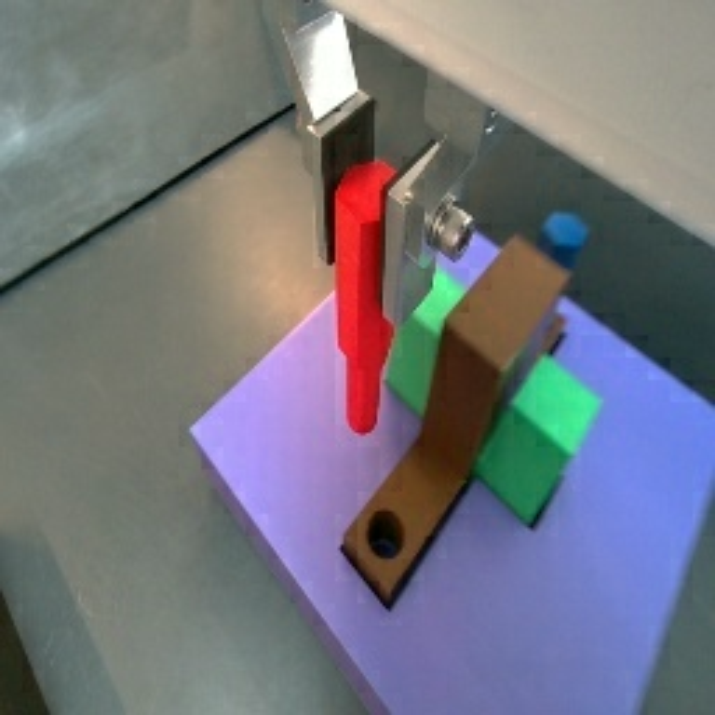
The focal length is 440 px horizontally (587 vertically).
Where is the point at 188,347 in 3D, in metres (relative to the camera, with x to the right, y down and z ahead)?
(-0.127, -0.006, 0.343)

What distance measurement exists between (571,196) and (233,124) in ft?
1.170

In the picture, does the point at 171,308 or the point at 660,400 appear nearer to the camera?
the point at 660,400

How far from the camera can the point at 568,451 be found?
18.6 cm

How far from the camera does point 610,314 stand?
35.4 centimetres

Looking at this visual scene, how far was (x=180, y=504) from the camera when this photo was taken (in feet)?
0.928

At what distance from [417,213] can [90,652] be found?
256 millimetres

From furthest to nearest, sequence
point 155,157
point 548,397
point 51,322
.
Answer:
point 155,157, point 51,322, point 548,397

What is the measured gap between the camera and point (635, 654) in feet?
0.651

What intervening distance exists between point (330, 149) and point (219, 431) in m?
0.156

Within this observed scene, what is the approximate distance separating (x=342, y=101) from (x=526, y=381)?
12.8cm

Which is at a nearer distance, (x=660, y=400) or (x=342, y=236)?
(x=342, y=236)

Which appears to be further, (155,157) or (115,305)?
(155,157)

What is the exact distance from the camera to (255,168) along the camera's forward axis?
0.454 metres

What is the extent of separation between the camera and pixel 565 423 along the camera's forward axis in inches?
7.56

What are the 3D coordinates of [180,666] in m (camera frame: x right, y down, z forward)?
(-0.094, 0.129, 0.239)

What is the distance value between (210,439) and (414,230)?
0.170 meters

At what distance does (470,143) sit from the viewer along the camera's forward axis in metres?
0.104

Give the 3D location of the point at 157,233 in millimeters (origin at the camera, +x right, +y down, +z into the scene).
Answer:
(-179, -87, 405)

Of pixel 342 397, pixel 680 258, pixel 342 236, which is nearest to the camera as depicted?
pixel 342 236

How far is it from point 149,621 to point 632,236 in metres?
0.446

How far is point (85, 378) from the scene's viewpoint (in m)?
0.327

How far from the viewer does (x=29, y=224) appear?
1.223ft
